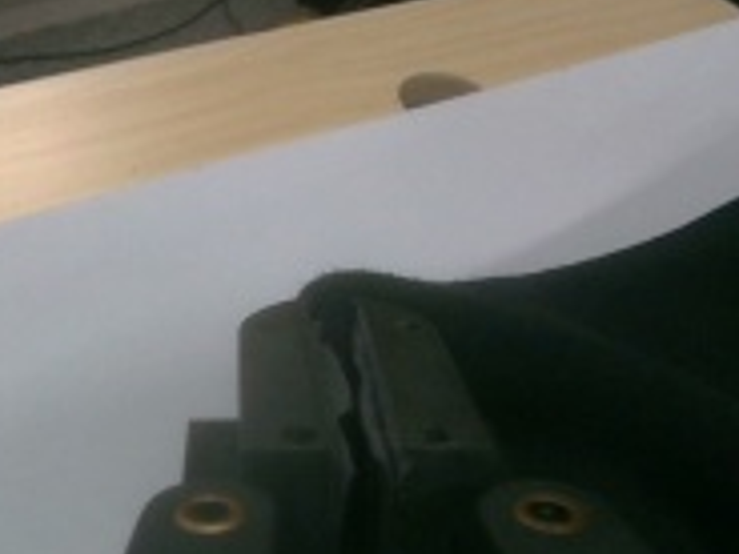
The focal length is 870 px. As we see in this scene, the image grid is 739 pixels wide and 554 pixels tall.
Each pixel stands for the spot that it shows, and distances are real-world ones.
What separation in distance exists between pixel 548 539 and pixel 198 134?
327 millimetres

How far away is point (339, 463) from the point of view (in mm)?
81

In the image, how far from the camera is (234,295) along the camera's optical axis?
0.284 metres

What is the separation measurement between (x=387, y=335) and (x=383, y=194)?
0.237 meters

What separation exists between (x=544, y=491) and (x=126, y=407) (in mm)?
189

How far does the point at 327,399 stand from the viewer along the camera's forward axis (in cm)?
8.9

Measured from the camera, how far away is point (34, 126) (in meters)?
0.352

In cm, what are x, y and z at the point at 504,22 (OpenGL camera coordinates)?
(7.2, 14.0, -50.3)

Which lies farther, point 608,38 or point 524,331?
point 608,38

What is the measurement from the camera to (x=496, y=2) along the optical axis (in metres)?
0.517

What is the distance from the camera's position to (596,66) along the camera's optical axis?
1.457 feet

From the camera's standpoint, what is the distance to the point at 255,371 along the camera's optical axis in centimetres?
9.3

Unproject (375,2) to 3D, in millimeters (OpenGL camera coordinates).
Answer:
(4, 462, -1508)

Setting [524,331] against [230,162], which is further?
[230,162]

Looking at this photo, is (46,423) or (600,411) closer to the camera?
(600,411)

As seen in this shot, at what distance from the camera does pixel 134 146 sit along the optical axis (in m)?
0.358

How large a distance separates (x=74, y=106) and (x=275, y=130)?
0.289 feet

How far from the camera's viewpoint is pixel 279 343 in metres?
0.103

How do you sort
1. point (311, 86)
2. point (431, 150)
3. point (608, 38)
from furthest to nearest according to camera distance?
1. point (608, 38)
2. point (311, 86)
3. point (431, 150)

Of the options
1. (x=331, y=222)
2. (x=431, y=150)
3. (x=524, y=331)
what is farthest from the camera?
(x=431, y=150)

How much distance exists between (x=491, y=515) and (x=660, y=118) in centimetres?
38.1

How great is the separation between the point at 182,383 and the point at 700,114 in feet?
0.963

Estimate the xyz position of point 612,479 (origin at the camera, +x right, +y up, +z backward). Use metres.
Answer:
(0.048, -0.041, -0.181)
